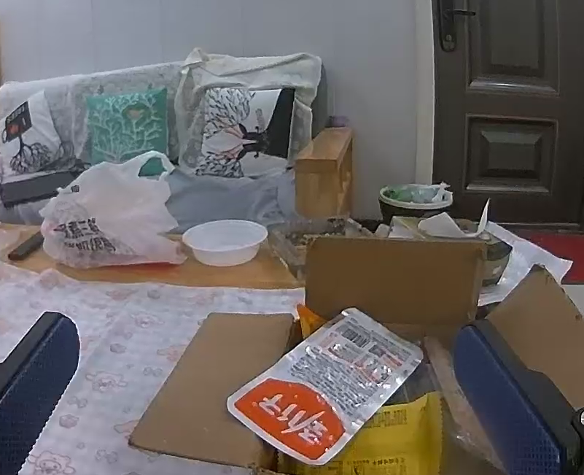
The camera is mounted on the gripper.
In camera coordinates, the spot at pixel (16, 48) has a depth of 2.01 m.
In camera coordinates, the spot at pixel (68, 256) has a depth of 0.69 m.
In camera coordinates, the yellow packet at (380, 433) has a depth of 0.24 m.
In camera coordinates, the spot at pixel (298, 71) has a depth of 1.74 m.
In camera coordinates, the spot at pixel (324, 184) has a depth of 1.24 m.
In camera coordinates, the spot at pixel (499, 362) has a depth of 0.09 m.
